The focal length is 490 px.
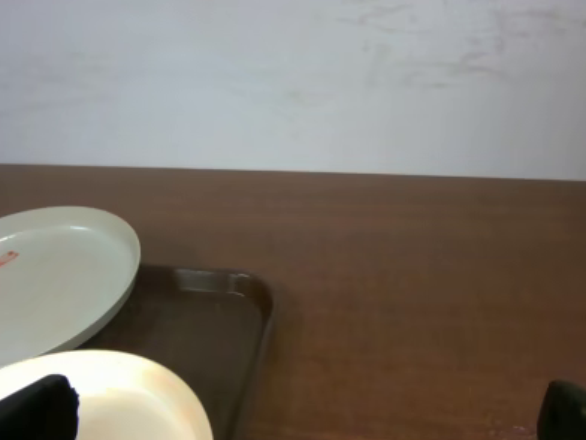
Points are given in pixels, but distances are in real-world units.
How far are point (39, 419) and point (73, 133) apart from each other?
2.103ft

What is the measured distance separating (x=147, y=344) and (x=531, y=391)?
0.27 meters

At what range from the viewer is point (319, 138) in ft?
2.02

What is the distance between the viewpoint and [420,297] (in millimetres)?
397

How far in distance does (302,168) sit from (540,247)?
302 millimetres

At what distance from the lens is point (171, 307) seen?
0.39 m

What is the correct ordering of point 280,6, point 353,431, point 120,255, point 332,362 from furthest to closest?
1. point 280,6
2. point 120,255
3. point 332,362
4. point 353,431

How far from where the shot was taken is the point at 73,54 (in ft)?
1.98

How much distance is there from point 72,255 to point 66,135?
0.29m

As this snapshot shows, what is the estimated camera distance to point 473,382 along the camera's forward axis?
0.32 metres

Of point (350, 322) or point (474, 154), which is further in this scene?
point (474, 154)

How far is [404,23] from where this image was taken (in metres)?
0.54

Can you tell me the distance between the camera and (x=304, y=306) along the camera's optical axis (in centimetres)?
39.1

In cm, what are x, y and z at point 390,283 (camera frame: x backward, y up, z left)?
(-41.5, -5.5, -8.5)

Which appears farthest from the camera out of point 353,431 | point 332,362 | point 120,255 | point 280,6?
point 280,6

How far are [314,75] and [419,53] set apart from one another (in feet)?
0.40

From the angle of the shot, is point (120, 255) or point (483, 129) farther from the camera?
point (483, 129)

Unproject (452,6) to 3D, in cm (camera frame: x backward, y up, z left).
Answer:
(-52.1, 23.1, -17.3)

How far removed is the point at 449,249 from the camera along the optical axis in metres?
0.46

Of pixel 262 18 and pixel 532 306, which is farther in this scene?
pixel 262 18

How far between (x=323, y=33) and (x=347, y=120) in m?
0.11

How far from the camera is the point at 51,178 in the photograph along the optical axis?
63.9cm

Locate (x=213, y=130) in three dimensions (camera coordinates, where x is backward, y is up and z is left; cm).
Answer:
(-62.9, 11.4, 10.2)
